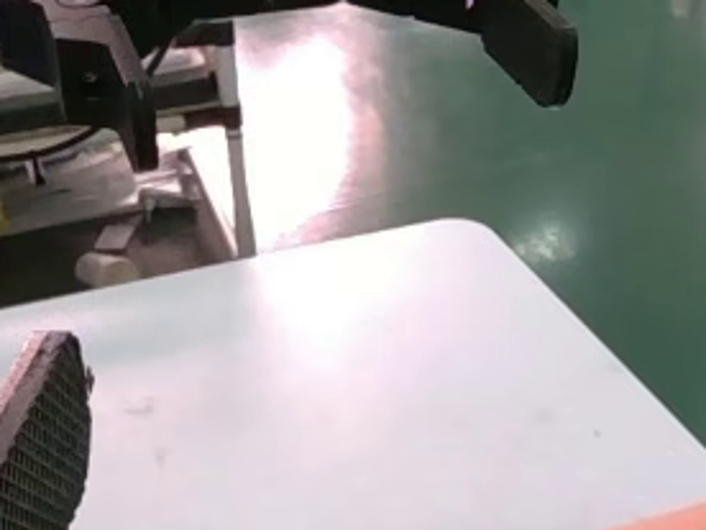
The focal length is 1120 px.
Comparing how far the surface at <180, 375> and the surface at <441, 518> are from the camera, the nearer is the surface at <441, 518>.
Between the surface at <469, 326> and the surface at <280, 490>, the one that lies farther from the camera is the surface at <469, 326>.
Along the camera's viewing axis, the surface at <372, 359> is 105.1 centimetres out.
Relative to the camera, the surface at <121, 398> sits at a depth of 102.2 centimetres.
